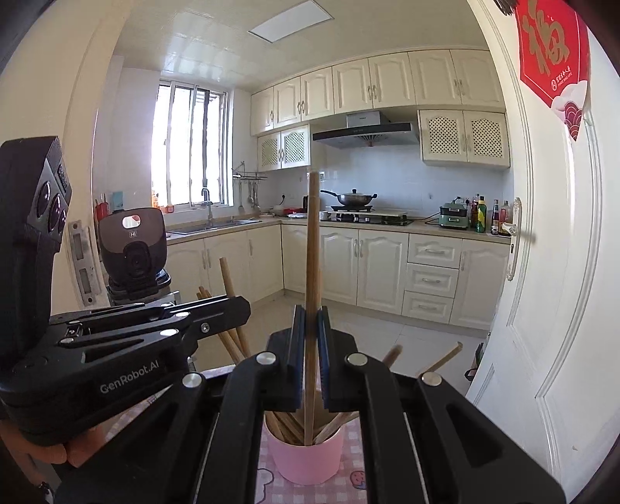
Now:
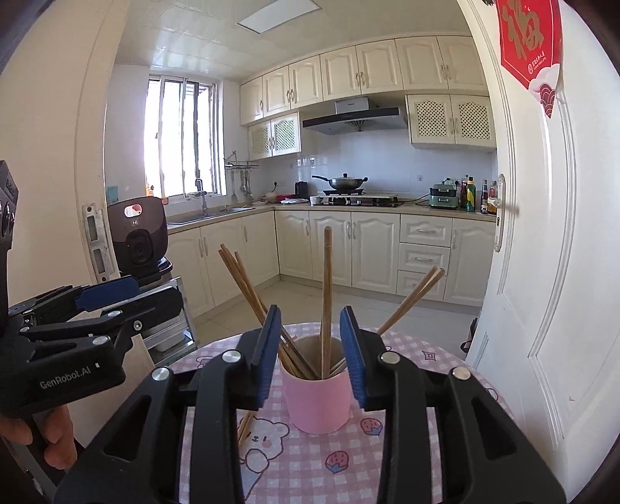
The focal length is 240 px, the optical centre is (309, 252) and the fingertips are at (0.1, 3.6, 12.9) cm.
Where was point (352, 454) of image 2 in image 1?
out of view
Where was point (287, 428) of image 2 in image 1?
[271, 475]
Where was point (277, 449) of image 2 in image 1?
[259, 496]
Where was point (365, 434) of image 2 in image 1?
[354, 487]
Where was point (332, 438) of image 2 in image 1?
[318, 489]
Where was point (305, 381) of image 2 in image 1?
[287, 444]
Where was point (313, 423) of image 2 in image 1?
[298, 475]
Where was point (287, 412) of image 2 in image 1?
[272, 459]
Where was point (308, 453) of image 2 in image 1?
[291, 502]
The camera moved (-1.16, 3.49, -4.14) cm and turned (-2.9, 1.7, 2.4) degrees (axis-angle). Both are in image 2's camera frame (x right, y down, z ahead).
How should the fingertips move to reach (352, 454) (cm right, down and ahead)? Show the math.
Match in image 1: out of view, so can't triangulate
Estimated depth: about 19.7 cm
Right of the camera: about 4.9 cm
Down from the camera: about 23.0 cm
From the fingertips = (right, down, depth) - fingertips = (4.9, 23.0, 19.7) - (0.1, 3.6, 12.9) = (4.8, 19.4, 6.8) cm
Would the fingertips close on that exact spot? no
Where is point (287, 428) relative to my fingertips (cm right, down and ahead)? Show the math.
Match in image 1: (271, 475)
Lens distortion: too large to triangulate
Estimated depth: about 24.2 cm
Right of the camera: about -2.8 cm
Down from the camera: about 22.2 cm
From the fingertips = (right, down, depth) - fingertips = (-2.8, 22.2, 24.2) - (0.1, 3.6, 12.9) = (-2.9, 18.6, 11.3) cm
Would the fingertips close on that exact spot? no
